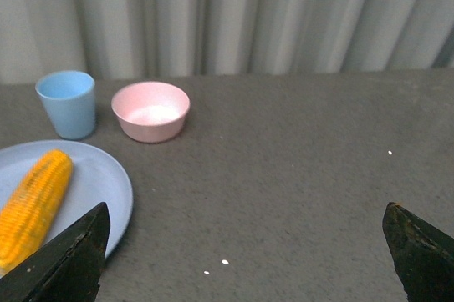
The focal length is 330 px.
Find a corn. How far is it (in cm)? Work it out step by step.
Position in the image: (16, 234)
Edge pixels: (8, 200), (49, 227)
Apparent span = √((49 − 8)² + (227 − 200)²) = 49 px
Real span ≈ 4.9 cm
Depth = focal length × real span ÷ apparent span = 330 × 4.9 ÷ 49 = 33.0 cm
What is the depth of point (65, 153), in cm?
42.3
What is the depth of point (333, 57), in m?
0.73
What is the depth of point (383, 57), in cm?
75.7
